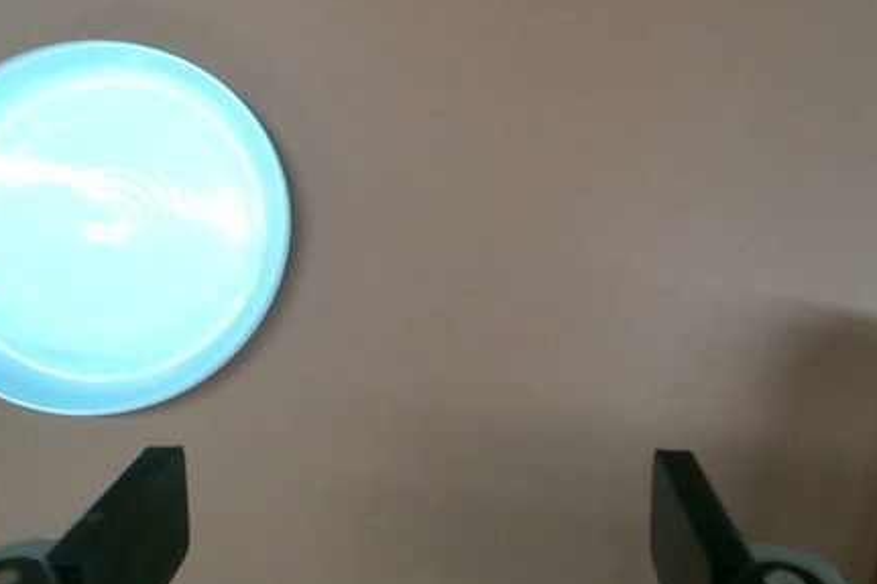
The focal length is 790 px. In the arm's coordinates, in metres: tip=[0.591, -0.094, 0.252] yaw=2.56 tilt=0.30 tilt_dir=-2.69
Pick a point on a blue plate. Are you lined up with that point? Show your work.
Blue plate: at (88, 224)
Spot straight below the gripper: (374, 395)
Gap right in the image: about -0.146 m
Gap up in the image: about 0.089 m
Image right, in the arm's axes = (cos(yaw), sin(yaw)) = (cos(2.56), sin(2.56)) = (-0.836, 0.549)
Image up, in the arm's axes = (-sin(yaw), cos(yaw)) = (-0.549, -0.836)
Move = gap right * image right + gap up * image up = -0.146 * (-0.836, 0.549) + 0.089 * (-0.549, -0.836) = (0.073, -0.155) m
New position = tip + move = (0.591, -0.094) + (0.073, -0.155) = (0.664, -0.249) m
Length of the move = sqrt(0.073^2 + (-0.155)^2) = 0.171 m
Lined up (within 0.02 m)? 0.171 >= 0.02, so no
